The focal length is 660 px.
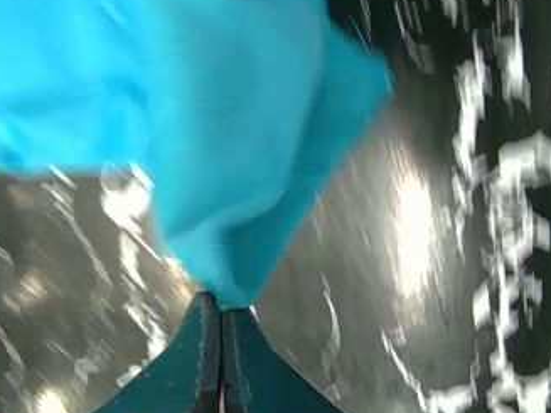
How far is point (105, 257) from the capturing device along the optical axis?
33.6cm

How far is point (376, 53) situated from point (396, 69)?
11 millimetres

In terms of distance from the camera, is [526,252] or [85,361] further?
[85,361]

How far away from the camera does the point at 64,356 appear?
0.366 meters

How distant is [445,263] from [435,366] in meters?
0.054

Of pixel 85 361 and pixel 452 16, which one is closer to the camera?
pixel 452 16

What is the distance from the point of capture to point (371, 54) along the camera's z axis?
27.2 cm

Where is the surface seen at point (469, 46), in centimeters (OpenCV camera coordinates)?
(7.6, -6.3, 26.6)

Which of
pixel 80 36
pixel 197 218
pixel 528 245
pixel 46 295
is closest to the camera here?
pixel 197 218

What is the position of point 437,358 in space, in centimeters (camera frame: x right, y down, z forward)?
(7.6, 7.2, 31.6)

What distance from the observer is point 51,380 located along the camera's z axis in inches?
14.73

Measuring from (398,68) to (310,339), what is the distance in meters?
0.137

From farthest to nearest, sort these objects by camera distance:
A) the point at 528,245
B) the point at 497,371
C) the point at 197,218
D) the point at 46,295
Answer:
the point at 46,295 > the point at 497,371 > the point at 528,245 > the point at 197,218

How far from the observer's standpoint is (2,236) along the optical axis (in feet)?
1.135

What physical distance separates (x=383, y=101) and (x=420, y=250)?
0.226 feet

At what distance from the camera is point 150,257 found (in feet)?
1.083

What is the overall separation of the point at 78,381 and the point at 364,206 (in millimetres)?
197

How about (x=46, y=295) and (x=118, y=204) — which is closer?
(x=118, y=204)

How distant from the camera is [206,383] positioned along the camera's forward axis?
0.093m

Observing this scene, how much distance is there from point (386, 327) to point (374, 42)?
13.2 cm

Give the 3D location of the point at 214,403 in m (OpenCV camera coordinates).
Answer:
(-0.008, 0.027, 0.089)

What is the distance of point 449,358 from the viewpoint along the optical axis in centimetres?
31.5

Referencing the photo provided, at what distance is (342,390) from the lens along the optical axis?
0.334m
